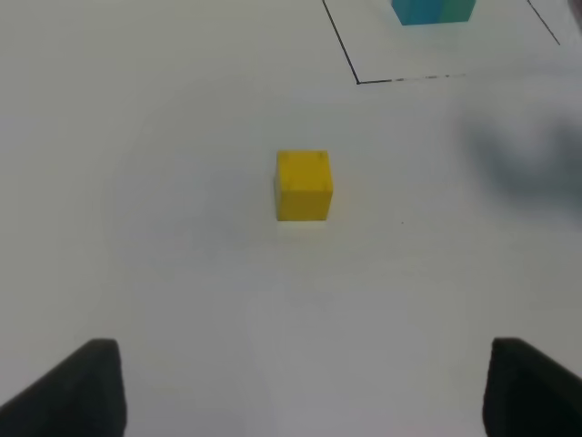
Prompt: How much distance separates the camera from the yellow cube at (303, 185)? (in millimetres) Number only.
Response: 412

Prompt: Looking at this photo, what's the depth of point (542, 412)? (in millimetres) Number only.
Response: 99

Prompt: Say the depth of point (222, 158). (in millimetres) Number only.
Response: 477

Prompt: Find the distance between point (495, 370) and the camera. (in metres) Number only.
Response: 0.118

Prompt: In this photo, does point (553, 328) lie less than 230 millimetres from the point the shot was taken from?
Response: No.

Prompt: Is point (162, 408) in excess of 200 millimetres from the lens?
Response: Yes.

